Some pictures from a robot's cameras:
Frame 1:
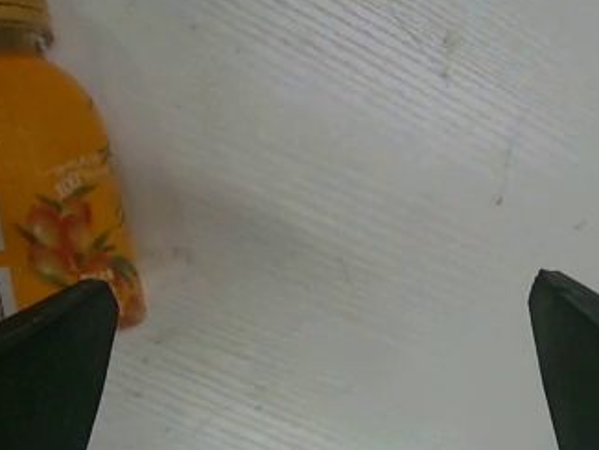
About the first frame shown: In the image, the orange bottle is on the left.
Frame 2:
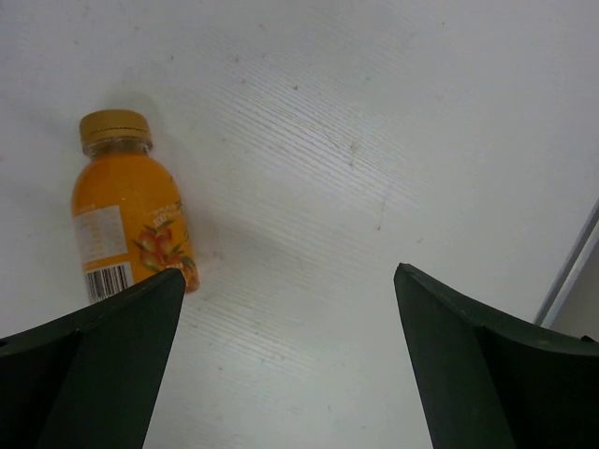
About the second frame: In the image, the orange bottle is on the left.
